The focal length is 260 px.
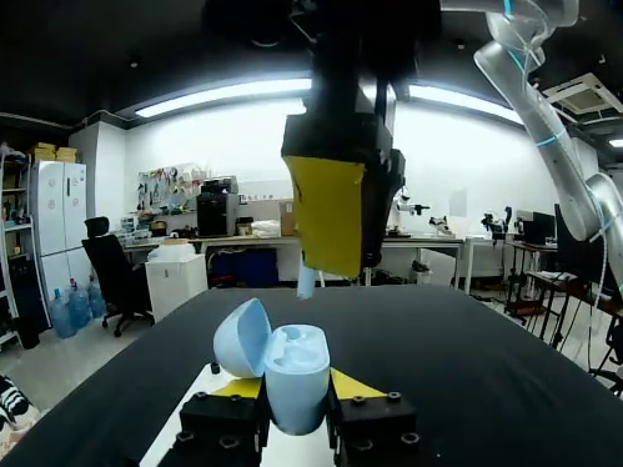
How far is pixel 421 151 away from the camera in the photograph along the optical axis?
293.4cm

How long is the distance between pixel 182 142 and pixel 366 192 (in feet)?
12.226

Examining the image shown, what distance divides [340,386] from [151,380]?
0.953 ft

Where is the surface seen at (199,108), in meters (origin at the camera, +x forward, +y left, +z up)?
(3.104, 1.496, 1.781)

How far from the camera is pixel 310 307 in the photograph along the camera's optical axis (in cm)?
52.4

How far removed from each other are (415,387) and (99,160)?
3952 millimetres

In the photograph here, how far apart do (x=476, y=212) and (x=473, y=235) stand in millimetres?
481

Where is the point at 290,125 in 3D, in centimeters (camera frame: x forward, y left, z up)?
(7.0, 0.6, 3.1)

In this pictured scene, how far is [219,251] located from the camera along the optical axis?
276.8cm

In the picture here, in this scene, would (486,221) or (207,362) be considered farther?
(486,221)

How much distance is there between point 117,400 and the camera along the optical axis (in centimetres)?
19.4

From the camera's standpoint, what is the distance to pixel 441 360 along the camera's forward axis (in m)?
0.295

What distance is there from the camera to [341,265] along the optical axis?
81 millimetres

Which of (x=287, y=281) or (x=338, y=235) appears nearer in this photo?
(x=338, y=235)

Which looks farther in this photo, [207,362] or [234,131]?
[234,131]

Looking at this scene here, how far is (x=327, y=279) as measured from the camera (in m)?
3.160

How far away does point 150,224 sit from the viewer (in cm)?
306.9
